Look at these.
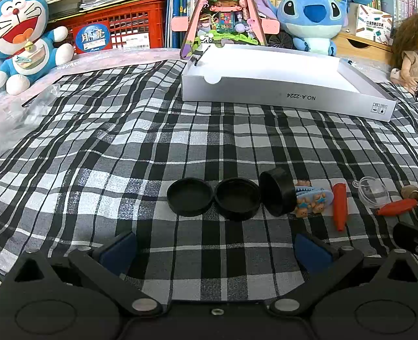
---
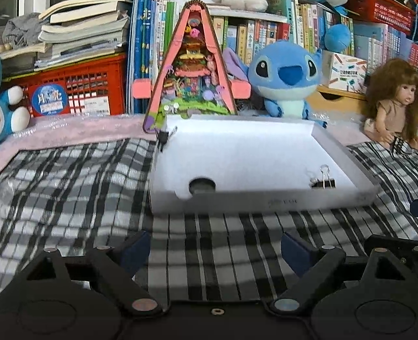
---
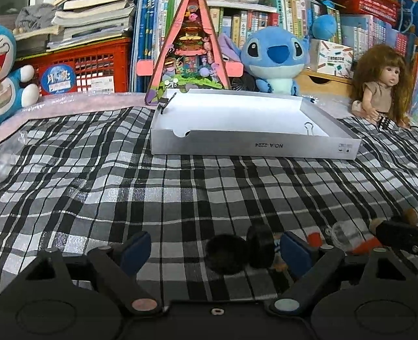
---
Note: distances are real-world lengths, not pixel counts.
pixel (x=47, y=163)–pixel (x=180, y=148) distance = 18.1 cm
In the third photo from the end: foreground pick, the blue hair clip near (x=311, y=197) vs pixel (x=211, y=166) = the blue hair clip near (x=311, y=197)
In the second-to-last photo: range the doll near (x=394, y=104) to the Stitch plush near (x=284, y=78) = 33.4 cm
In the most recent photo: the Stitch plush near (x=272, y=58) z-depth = 45.4 cm
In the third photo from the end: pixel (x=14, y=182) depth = 18.7 cm
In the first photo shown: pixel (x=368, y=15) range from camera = 43.6 cm
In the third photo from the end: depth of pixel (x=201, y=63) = 39.5 cm
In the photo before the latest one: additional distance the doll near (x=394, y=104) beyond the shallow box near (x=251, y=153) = 8.2 cm
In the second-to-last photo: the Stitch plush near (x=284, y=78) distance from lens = 41.2 cm
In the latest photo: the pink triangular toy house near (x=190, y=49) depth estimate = 45.0 cm
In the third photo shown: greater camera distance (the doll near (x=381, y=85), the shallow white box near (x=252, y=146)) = the doll
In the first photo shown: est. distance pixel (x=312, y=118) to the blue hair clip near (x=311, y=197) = 14.4 cm
